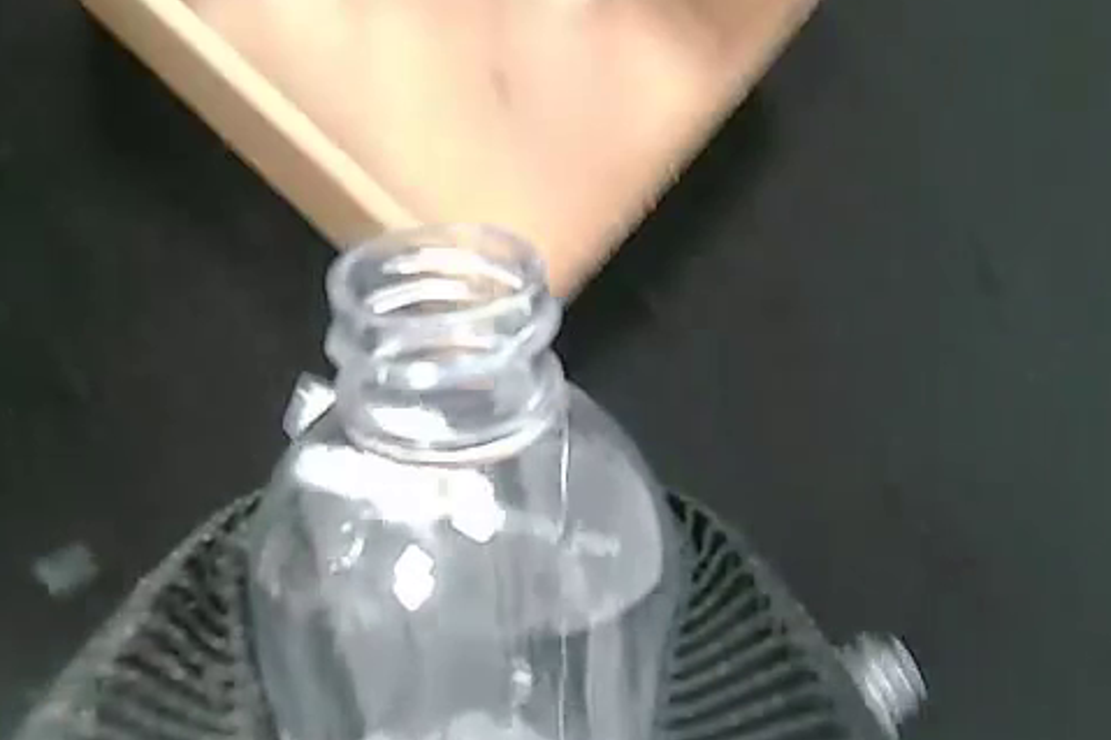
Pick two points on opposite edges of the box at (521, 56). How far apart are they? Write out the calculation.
Real size ≈ 18.5 cm
Edge pixels: (133, 50), (771, 60)
Apparent size = √((771 − 133)² + (60 − 50)²) = 638 px
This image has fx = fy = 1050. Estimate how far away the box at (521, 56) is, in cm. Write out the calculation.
Distance = focal length × real size ÷ apparent size = 1050 × 18.5 ÷ 638 = 30.4 cm
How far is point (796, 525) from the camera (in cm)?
33.5
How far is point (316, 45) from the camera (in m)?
0.32
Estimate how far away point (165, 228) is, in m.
0.30
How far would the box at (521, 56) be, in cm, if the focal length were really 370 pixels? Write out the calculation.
Distance = focal length × real size ÷ apparent size = 370 × 18.5 ÷ 638 = 10.7 cm
